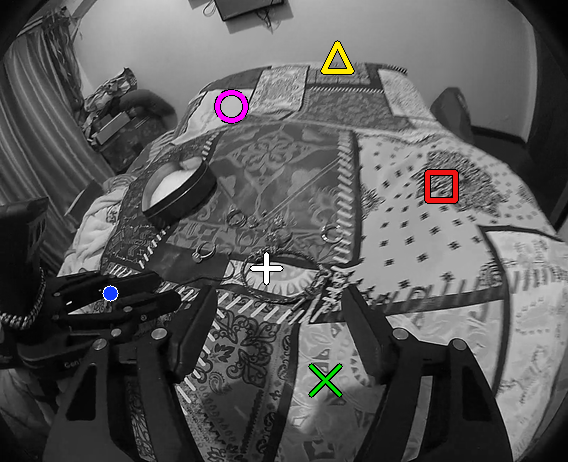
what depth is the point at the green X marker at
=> It's 10.9 cm away.
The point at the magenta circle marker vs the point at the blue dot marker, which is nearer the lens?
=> The point at the blue dot marker, by the look of it.
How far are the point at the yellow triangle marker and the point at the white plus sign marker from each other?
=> approx 142.7 cm
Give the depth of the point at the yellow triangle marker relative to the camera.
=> The depth is 97.8 cm.
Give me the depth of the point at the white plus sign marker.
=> Its depth is about 18.0 cm.
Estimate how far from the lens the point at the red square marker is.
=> The point at the red square marker sits about 13.9 cm away.
